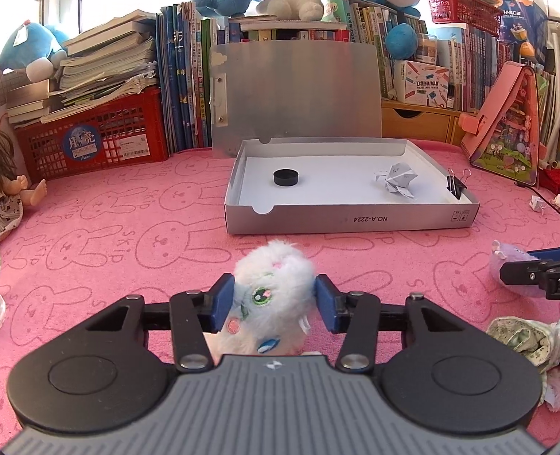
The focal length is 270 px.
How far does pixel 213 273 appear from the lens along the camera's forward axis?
9.24 inches

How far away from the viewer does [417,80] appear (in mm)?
460

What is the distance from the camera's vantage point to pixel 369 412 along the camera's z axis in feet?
0.145

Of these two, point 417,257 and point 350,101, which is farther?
point 350,101

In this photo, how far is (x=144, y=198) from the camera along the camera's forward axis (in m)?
0.350

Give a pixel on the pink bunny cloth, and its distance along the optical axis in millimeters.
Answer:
[112, 243], 266 millimeters

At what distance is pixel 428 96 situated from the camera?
47.8 centimetres

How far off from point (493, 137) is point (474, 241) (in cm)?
30.9

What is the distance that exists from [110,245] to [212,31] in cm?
40.5

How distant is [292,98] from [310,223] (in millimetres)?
293

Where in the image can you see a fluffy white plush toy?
(272, 294)

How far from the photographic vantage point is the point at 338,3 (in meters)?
0.405

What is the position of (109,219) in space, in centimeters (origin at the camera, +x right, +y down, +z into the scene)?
(-22.2, -0.8, 30.7)

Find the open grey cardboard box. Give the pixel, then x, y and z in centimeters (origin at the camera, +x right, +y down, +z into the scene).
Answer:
(349, 221), at (7.0, -0.6, 27.0)

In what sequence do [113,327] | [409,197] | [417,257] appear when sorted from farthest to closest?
[409,197]
[417,257]
[113,327]

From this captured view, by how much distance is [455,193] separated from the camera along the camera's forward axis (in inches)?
12.23

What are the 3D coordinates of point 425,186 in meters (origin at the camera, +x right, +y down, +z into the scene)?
(0.214, -0.058, 0.358)

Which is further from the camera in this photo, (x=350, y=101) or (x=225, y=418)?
(x=350, y=101)

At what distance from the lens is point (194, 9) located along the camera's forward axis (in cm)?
34.9

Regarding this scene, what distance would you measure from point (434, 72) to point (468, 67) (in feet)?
0.412
